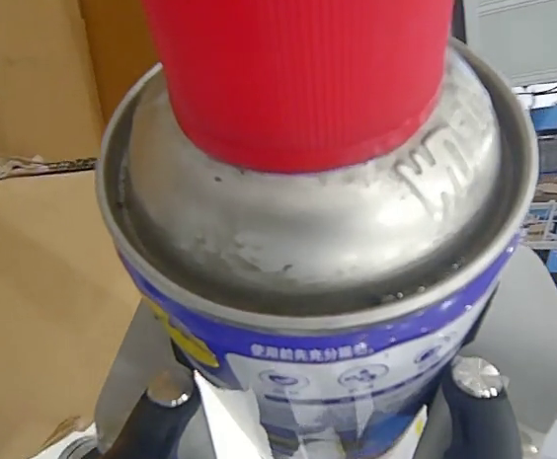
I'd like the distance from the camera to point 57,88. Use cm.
roughly 38.7 centimetres
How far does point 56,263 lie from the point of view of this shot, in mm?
roughly 225 millimetres
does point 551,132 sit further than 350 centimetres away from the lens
yes
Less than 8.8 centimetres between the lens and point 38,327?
no
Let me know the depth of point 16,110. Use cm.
roughly 36.4 centimetres
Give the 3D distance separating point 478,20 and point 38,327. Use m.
roughly 3.468 metres
